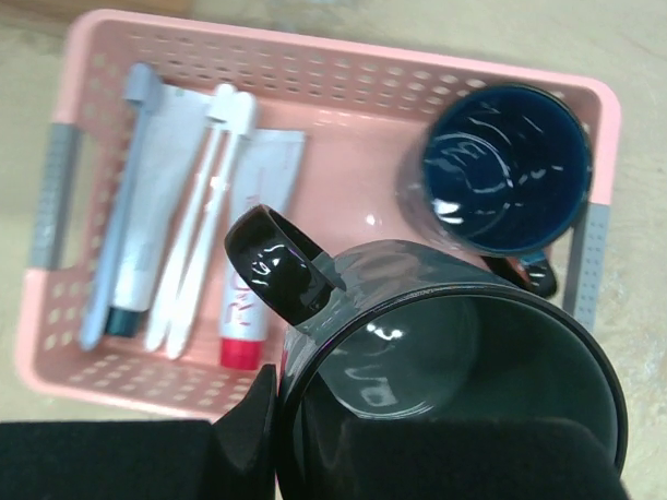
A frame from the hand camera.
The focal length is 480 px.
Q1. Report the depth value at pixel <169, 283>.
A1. 0.313 m.

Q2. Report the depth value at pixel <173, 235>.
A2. 0.317 m.

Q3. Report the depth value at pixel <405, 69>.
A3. 0.264 m.

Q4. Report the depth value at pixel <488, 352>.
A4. 0.162 m.

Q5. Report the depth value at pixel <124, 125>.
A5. 0.291 m.

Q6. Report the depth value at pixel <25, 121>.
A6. 0.324 m.

